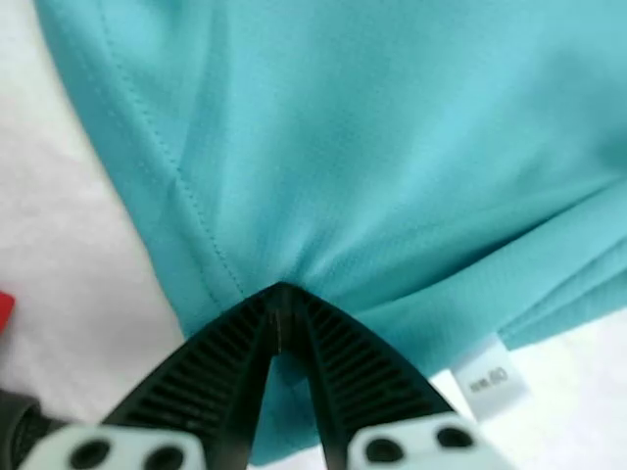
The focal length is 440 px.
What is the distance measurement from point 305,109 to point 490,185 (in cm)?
5.0

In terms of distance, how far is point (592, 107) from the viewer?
10.8 cm

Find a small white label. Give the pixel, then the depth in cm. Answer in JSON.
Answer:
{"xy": [482, 376], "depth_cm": 12.8}

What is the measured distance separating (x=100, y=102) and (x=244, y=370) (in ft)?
0.233

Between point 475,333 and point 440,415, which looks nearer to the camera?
point 440,415

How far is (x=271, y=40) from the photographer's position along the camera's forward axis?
102 millimetres

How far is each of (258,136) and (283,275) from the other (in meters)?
0.037

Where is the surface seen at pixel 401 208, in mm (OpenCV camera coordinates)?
(22, -7, 112)

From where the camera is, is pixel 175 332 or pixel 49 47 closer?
pixel 49 47

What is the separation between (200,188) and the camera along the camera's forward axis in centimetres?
11.1

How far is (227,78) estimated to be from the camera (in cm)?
10.4

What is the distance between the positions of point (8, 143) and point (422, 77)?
0.102 metres

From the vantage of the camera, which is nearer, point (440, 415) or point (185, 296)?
point (440, 415)

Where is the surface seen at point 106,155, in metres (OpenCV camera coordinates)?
(-0.051, -0.020, 0.109)

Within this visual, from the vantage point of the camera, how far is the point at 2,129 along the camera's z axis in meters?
0.108

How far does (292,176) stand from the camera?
4.38 inches

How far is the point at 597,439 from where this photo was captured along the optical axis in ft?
0.446

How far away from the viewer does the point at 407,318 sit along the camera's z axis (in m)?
0.120
